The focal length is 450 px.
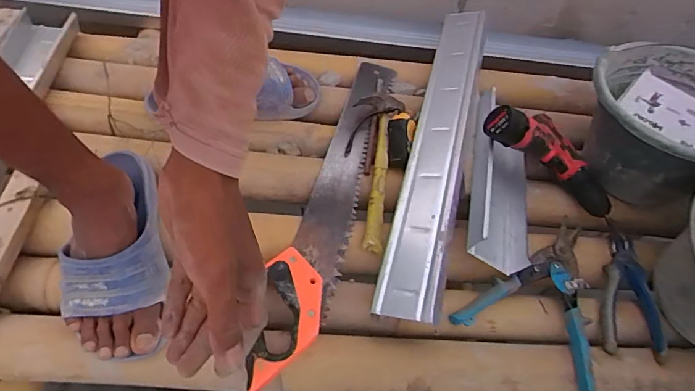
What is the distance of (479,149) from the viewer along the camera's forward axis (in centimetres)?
66.7

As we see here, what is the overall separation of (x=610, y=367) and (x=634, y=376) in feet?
0.103

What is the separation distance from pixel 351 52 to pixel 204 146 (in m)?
0.601

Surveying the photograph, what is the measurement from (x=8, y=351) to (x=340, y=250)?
15.73 inches

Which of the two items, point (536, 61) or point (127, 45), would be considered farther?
point (536, 61)

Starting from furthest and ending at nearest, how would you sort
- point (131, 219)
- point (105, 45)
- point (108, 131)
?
point (105, 45)
point (108, 131)
point (131, 219)

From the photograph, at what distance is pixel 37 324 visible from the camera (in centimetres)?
53.1

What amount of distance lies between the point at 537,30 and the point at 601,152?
0.441 m

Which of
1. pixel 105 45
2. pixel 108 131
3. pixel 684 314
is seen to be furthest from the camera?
pixel 105 45

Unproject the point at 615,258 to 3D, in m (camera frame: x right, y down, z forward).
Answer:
(0.399, 0.094, 0.670)

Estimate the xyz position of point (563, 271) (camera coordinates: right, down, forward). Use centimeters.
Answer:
(29.8, 10.5, 62.1)

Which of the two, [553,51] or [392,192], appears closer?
[392,192]

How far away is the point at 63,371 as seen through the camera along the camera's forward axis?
515mm

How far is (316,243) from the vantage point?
1.968ft

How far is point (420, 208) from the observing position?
612 millimetres

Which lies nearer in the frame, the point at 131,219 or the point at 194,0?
the point at 194,0

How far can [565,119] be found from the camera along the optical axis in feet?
2.640

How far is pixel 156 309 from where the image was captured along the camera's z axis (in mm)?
525

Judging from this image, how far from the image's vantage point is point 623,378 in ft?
1.883

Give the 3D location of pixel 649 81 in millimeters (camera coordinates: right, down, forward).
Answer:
(504, -190, 751)

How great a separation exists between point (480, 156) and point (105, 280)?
508 mm

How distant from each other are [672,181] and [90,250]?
76.1 centimetres

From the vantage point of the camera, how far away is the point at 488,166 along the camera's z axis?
63.3 cm
